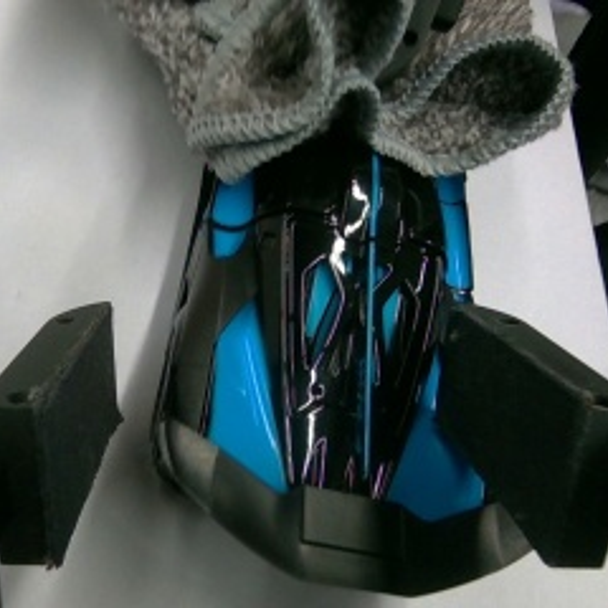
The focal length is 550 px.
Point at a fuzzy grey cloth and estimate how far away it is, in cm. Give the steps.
Location: (272, 64)
Opposite edges: (171, 91), (571, 91)
Span in the image = 571 - 171 = 400 px
Actual span: about 8.5 cm
Distance from the camera = focal length * actual span / span in the image = 550 * 8.5 / 400 = 11.7 cm
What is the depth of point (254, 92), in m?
0.109
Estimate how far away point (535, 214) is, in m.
0.176
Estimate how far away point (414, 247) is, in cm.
9.7
